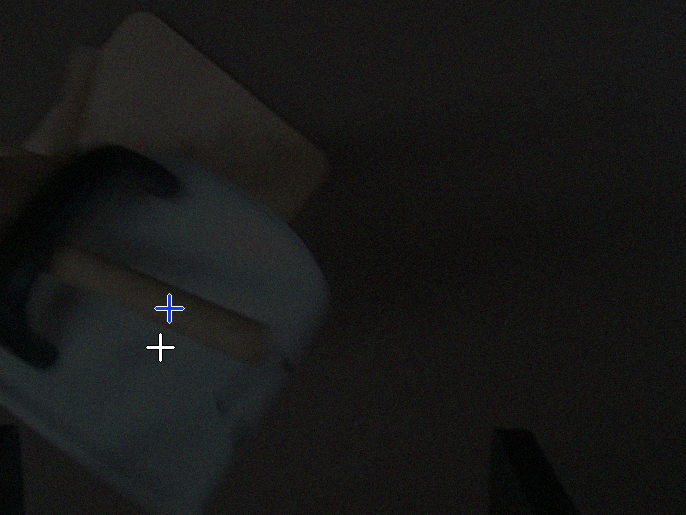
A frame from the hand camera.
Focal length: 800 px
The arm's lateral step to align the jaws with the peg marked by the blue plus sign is 2.2 cm left.
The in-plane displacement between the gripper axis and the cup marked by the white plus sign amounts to 3.0 cm left and 0.9 cm up.
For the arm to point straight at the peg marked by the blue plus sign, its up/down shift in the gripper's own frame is 2.8 cm up.
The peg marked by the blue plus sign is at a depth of 18.7 cm.
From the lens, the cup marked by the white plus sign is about 21.8 cm away.
